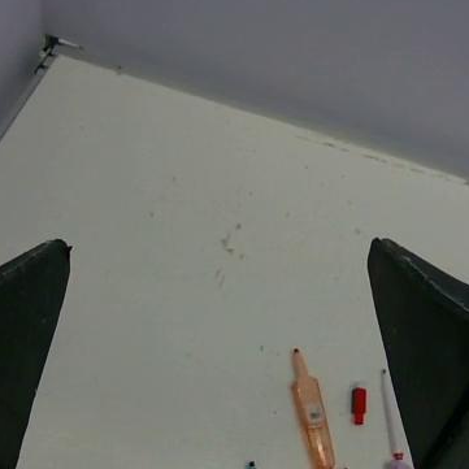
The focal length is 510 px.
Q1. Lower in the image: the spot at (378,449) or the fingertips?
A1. the spot at (378,449)

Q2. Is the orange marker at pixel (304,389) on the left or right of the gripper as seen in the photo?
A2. right

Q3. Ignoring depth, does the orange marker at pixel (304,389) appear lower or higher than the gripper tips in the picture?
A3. lower

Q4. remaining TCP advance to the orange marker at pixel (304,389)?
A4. 9.1 cm

